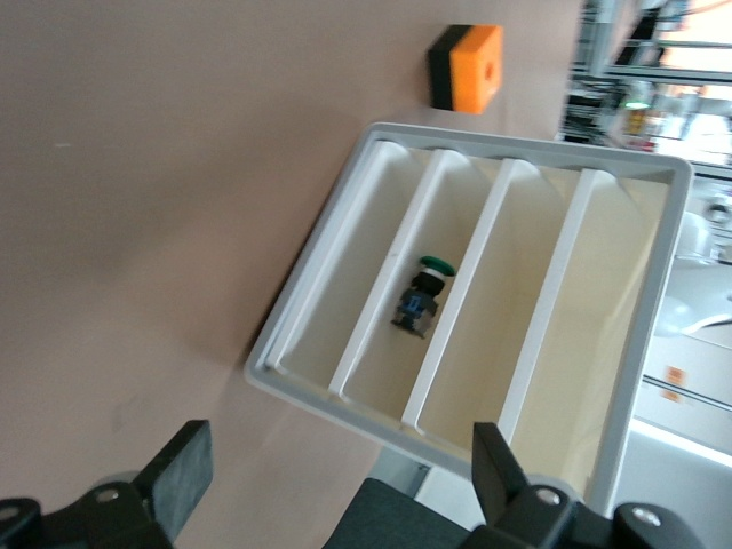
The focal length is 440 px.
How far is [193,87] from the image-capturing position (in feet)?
0.920

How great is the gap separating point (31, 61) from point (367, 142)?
292 millimetres

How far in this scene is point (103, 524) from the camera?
0.310ft

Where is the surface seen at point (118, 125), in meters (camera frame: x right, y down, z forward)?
(-0.142, -0.087, 0.248)

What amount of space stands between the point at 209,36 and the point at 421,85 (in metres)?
0.315

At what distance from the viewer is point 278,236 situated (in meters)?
0.392

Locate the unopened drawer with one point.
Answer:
(443, 237)

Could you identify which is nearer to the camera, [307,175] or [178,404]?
[178,404]

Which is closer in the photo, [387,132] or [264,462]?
[387,132]

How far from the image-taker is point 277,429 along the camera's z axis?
48.0 centimetres

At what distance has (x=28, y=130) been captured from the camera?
213 mm

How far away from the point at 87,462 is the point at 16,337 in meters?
0.107

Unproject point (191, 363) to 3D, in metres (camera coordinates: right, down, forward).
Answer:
(-0.140, 0.066, 0.347)

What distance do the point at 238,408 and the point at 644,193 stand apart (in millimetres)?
407

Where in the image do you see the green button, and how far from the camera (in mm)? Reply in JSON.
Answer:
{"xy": [420, 297], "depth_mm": 436}

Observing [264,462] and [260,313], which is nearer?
[260,313]

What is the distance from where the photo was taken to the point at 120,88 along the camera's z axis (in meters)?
0.243

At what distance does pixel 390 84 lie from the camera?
475mm

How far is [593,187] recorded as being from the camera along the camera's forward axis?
1.191 ft
